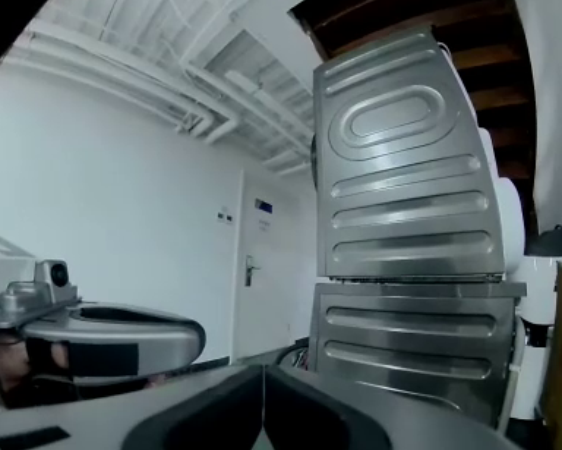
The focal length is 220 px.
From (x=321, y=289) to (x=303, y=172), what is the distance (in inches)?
101.31

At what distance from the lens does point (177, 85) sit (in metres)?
1.431

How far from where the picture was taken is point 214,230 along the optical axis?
6.653 feet

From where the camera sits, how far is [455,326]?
0.371 meters

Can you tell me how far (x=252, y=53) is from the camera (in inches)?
60.55

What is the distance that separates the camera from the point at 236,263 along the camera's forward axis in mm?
2158

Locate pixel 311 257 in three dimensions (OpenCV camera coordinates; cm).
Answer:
(42.9, 45.2, 309.2)

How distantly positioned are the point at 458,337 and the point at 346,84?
80.3 cm

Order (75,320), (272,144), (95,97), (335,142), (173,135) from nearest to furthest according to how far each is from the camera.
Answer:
(75,320) < (335,142) < (95,97) < (173,135) < (272,144)

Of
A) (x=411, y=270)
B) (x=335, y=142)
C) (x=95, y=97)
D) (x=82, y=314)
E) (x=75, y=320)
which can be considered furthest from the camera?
(x=95, y=97)

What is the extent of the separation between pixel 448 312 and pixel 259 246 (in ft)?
7.013

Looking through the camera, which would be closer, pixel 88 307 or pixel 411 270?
pixel 88 307

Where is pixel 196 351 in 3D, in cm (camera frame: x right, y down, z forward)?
(-5.0, 7.4, 11.1)

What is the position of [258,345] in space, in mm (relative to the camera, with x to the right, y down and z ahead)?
(-243, 1314, 2186)

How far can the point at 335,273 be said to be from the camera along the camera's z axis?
58.2 cm

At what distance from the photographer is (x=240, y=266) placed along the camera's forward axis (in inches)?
86.58

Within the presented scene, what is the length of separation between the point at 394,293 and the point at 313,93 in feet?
2.450

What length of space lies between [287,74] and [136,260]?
76.04 inches

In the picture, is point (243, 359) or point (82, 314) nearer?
point (82, 314)

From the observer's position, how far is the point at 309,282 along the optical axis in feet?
9.924

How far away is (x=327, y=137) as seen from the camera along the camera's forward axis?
707mm

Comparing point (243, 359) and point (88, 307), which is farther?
point (243, 359)

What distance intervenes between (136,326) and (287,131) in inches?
86.73
